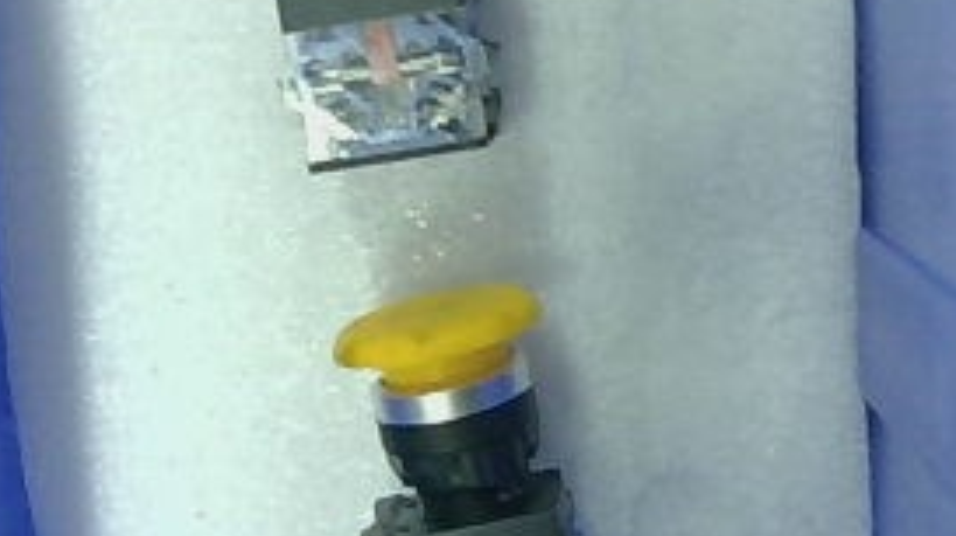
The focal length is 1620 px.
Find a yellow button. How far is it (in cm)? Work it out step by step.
Location: (439, 341)
Edge pixels: (339, 361), (538, 321)
Span in pixels = √((538 − 339)² + (361 − 321)²) = 203 px
Real span ≈ 3.8 cm
Depth = focal length × real span / span in pixels = 1620 × 3.8 / 203 = 30.3 cm
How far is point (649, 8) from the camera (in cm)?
31.2
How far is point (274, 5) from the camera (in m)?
0.31
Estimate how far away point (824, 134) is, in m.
0.31
